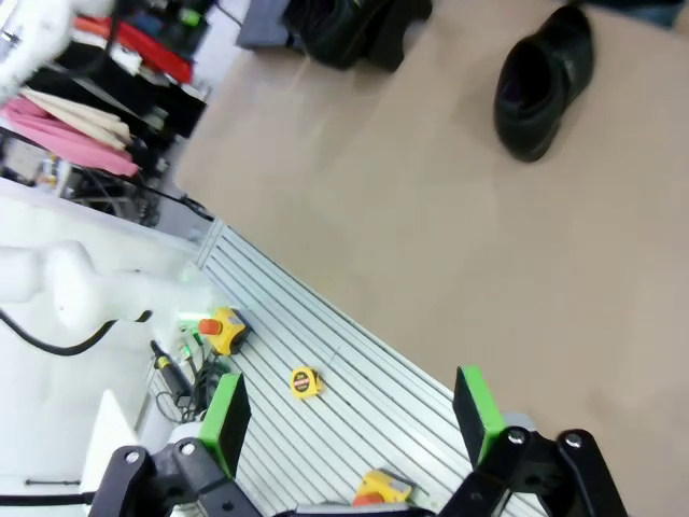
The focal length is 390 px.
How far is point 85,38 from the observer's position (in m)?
1.156

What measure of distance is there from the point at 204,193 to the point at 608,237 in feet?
2.528

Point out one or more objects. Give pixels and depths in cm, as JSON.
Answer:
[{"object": "loose shoe", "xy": [544, 81], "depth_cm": 37.3}, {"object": "counter", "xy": [431, 237], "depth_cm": 50.5}]

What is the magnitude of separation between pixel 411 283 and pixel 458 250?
7.5 centimetres

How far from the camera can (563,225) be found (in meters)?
0.409

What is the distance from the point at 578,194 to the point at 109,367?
7.650 feet

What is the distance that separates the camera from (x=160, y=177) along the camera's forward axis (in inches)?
116.83

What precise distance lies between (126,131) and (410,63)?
4.799 ft

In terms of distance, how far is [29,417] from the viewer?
1578 mm

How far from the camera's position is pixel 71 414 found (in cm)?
181.0

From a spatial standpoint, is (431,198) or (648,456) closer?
(648,456)

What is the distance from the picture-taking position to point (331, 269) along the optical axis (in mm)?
584

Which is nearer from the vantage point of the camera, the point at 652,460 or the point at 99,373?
the point at 652,460

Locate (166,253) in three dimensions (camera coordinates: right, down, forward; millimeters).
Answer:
(-968, -59, 1970)

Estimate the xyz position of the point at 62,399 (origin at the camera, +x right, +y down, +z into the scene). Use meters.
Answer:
(-1.621, 0.773, 1.737)

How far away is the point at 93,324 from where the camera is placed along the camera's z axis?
645 millimetres

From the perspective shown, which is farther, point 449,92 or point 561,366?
point 449,92

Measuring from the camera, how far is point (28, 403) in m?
1.559
